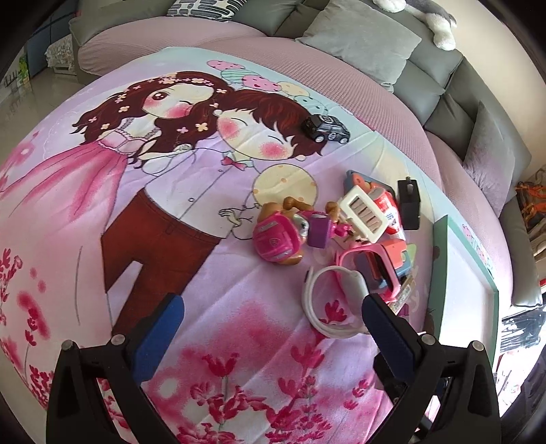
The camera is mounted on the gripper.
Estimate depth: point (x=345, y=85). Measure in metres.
The camera is 0.402 m from point (x=345, y=85).

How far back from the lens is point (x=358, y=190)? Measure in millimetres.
186 mm or so.

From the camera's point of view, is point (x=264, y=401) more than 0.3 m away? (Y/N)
N

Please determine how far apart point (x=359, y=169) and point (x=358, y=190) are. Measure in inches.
Straight line: 3.1 in.

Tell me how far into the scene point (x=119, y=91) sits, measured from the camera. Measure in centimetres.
Somewhere near 17.7 cm.

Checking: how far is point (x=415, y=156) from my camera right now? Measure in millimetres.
Somewhere near 380 mm.

